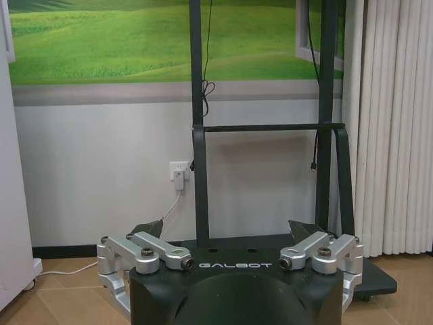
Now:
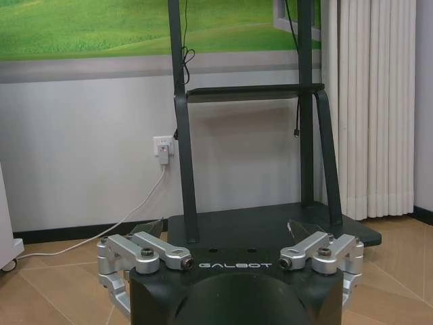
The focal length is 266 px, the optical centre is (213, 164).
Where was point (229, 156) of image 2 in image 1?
[243, 184]
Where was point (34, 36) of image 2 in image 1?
[60, 62]
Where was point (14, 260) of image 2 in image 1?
[33, 280]
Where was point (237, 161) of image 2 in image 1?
[251, 188]
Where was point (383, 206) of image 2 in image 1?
[400, 243]
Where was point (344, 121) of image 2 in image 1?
[363, 156]
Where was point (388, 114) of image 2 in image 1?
[410, 151]
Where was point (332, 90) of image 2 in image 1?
[352, 124]
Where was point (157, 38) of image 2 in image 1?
[178, 65]
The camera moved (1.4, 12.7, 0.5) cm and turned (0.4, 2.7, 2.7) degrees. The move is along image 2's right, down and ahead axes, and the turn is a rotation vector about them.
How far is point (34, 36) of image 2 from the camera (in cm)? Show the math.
Match in image 1: (60, 62)
Lens distortion: small
Corrected for the turn = (60, 62) rotated by (-0.4, -2.7, -2.7) degrees = (38, 69)
Shift in y = 69 - 36 = 33 px
Pixels from centre = 69 - 164 = -95 px
Depth = (focal length * move down - pixels from centre * move ahead) / shift = (266 * 12.7 - (-95) * 0.5) / 33 = (3378.2 - (-47.5)) / 33 = 3425.7 / 33 = 103.8 cm
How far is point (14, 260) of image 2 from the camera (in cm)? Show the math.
Match in image 1: (33, 280)
Lens distortion: small
Corrected for the turn = (33, 280) rotated by (-0.4, -2.7, -2.7) degrees = (19, 295)
Shift in y = 295 - 260 = 35 px
Pixels from centre = 295 - 164 = 131 px
Depth = (focal length * move down - pixels from centre * move ahead) / shift = (266 * 12.7 - 131 * 0.5) / 35 = (3378.2 - 65.5) / 35 = 3312.7 / 35 = 94.6 cm
